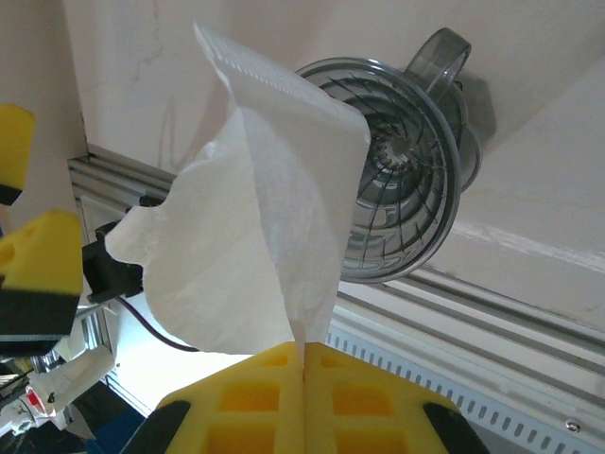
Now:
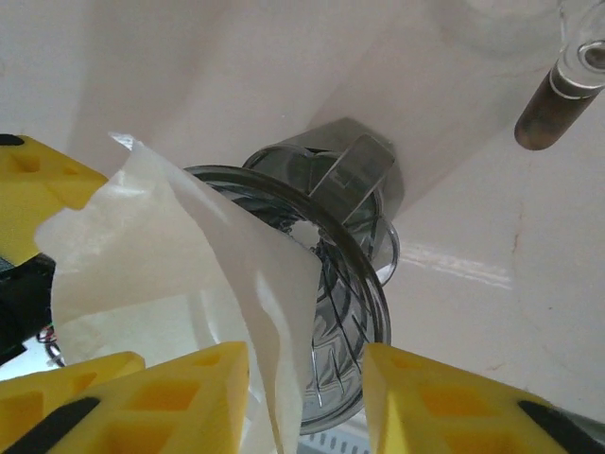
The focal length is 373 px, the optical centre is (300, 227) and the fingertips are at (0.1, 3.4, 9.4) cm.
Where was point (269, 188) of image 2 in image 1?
[370, 68]
